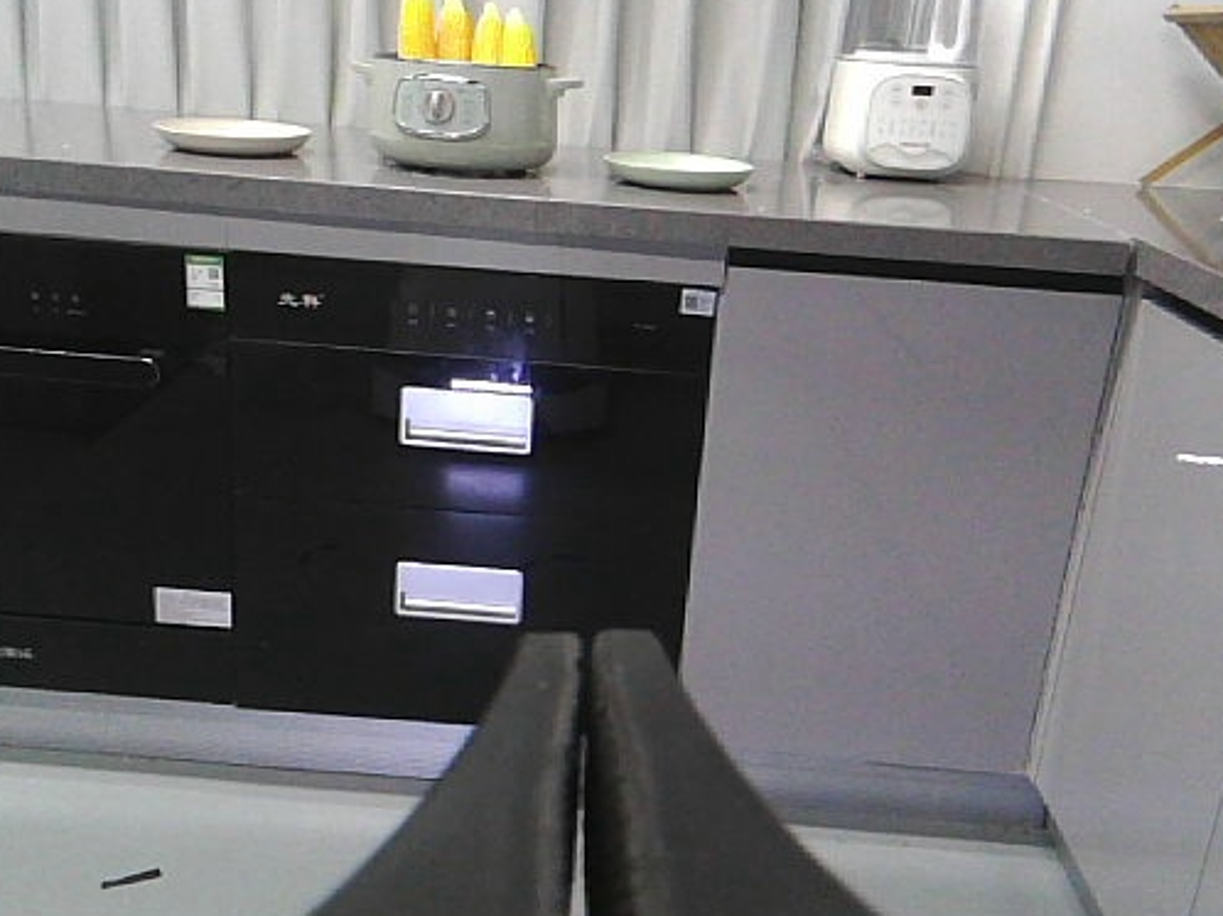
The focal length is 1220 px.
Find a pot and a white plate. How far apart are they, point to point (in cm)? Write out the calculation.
Pot: pixel (440, 114), depth ≈ 156.4 cm
White plate: pixel (708, 175), depth ≈ 162.3 cm
Gap across the image ≈ 35.4 cm
Depth gap = 162.3 − 156.4 = 5.9 cm
Total distance = √(gap across the image² + depth gap²) = √(35.4² + 5.9²) = 35.9 cm
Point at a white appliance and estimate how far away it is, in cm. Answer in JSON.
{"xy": [900, 106], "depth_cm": 177.2}
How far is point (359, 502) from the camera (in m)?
1.540
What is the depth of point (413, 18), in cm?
164.0
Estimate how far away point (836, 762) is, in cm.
165.2
